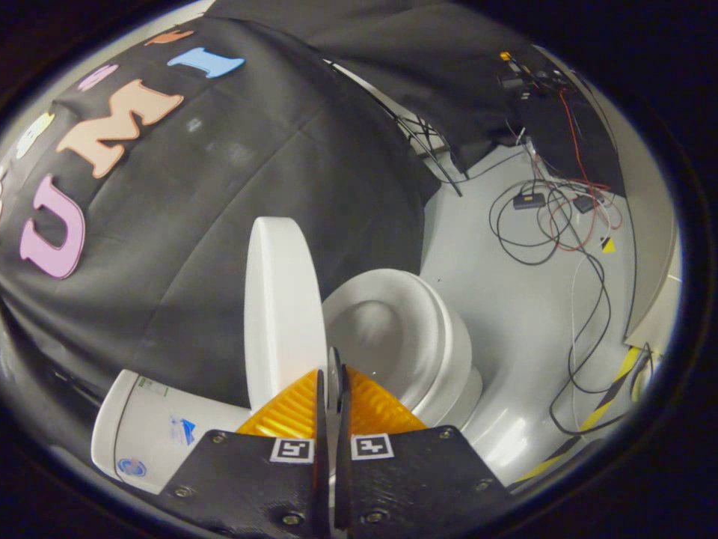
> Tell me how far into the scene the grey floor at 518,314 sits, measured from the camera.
The z-distance from the camera to the grey floor at 518,314 is 575 mm.
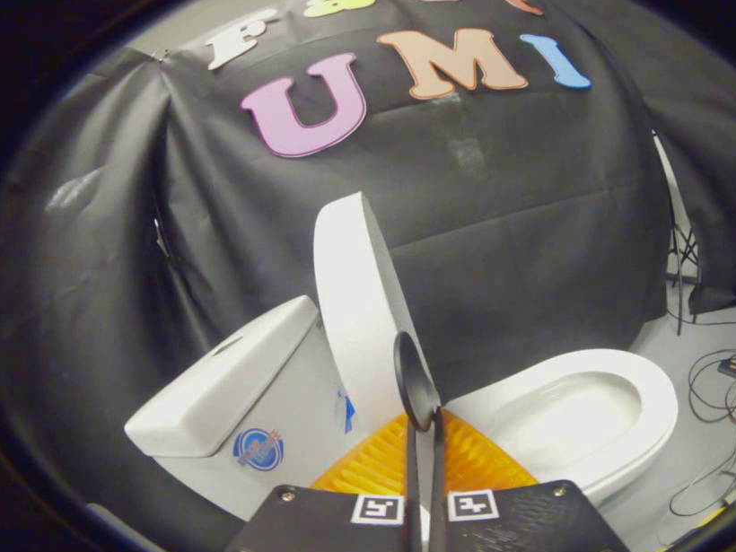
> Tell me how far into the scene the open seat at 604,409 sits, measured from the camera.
The z-distance from the camera to the open seat at 604,409 is 335 mm.
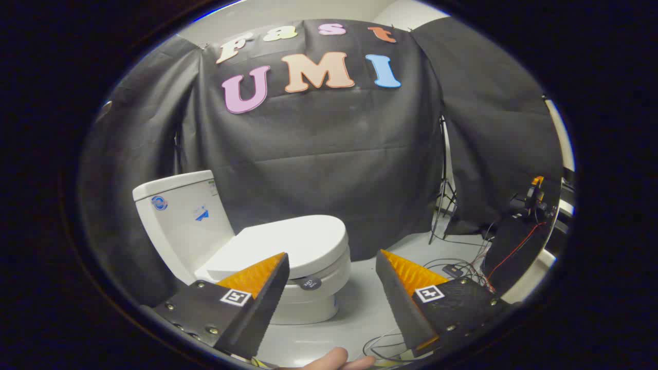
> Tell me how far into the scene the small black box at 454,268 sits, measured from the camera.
The z-distance from the camera to the small black box at 454,268 is 623 mm.
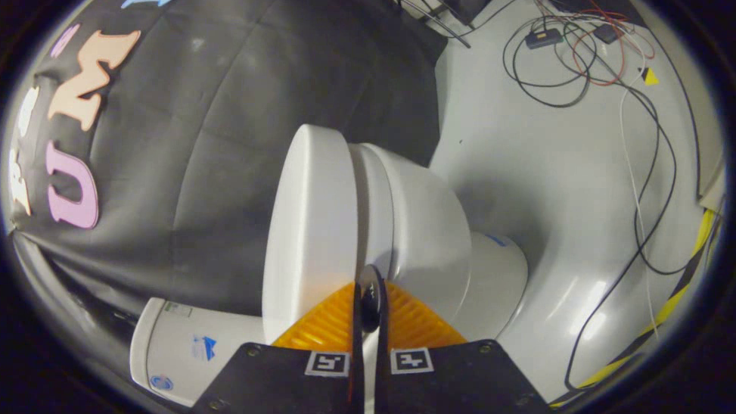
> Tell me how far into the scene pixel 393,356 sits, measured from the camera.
The z-distance from the camera to pixel 393,356 is 70 mm.
